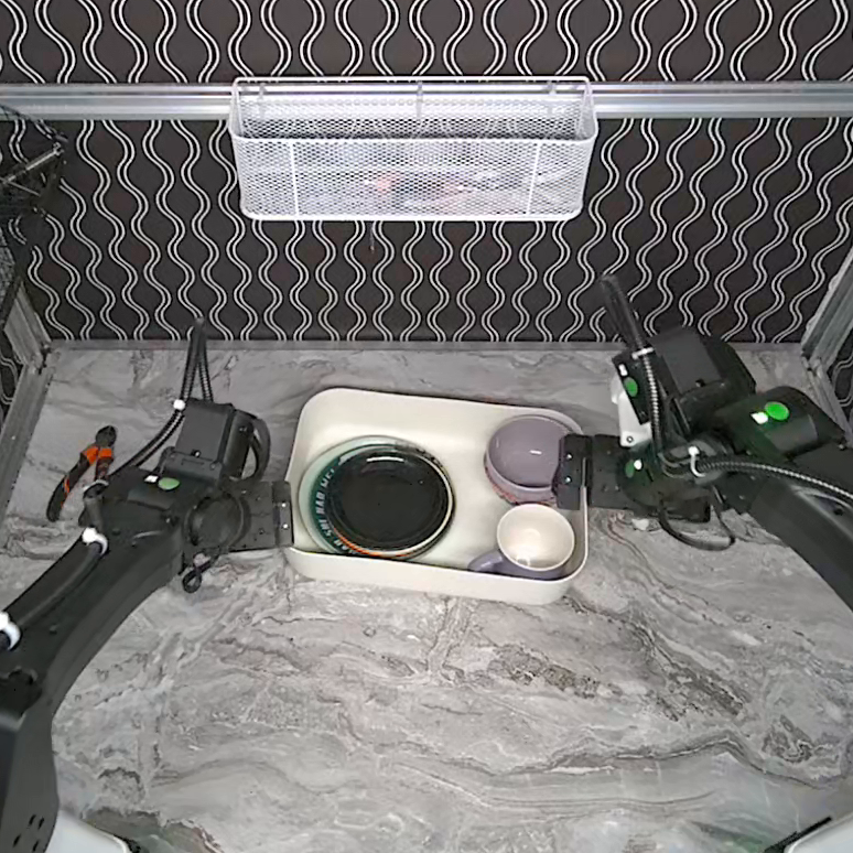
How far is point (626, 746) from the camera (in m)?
0.87
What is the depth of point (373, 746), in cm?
86.4
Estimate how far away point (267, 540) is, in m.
0.80
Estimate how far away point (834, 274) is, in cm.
116.5
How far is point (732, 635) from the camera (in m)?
0.94
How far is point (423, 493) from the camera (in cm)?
99.8
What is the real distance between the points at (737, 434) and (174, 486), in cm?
40.8
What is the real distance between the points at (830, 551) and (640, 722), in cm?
44.6
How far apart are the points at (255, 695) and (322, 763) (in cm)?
10.4
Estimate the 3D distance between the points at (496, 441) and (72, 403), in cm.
60.8
